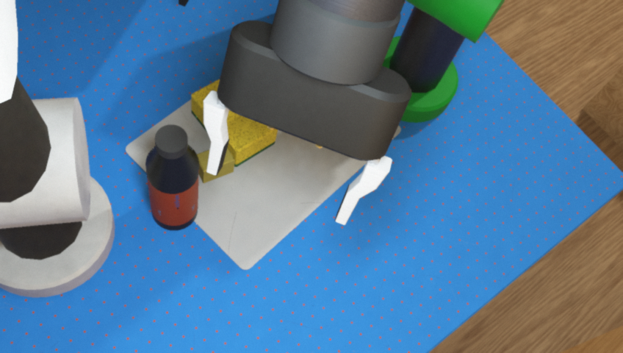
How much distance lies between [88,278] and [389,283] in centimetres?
33.3

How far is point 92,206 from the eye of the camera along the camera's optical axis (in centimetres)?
71.3

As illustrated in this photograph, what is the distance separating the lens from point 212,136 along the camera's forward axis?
0.467m

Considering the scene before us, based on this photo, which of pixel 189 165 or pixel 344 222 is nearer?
pixel 344 222

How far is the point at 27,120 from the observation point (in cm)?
45.6

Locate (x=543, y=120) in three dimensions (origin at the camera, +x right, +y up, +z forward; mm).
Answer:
(316, 77, 908)

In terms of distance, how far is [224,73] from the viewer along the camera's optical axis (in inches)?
16.93

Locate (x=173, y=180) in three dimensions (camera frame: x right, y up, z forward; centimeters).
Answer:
(-13.3, -0.4, 64.5)

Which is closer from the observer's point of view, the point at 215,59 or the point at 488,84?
the point at 215,59

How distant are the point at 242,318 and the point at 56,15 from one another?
461mm

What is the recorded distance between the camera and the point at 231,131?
774 millimetres

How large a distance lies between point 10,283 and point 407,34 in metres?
0.512

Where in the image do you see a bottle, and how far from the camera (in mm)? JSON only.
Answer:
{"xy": [173, 179], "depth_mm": 643}

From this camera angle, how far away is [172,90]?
0.834 m

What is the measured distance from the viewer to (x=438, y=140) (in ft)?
2.838

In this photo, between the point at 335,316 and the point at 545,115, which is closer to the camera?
the point at 335,316

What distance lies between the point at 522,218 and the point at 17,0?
2.302ft

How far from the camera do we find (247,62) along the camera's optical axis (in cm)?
41.4
